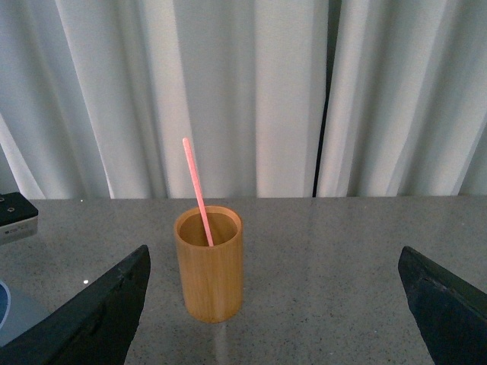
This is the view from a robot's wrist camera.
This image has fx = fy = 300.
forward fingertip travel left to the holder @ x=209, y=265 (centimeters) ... 17.0
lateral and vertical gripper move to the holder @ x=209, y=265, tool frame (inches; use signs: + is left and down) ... (1.8, 6.8)
